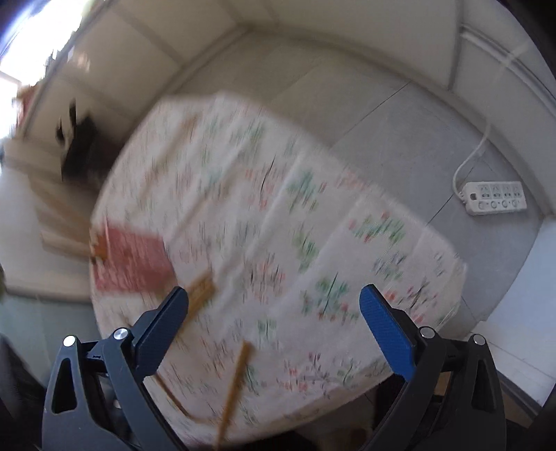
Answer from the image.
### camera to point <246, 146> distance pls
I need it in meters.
0.263

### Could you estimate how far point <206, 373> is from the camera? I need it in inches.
8.9

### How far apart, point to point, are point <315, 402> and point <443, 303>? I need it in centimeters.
16.0

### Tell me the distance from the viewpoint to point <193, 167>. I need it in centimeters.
30.6

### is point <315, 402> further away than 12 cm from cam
yes

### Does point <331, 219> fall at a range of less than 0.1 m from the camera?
no

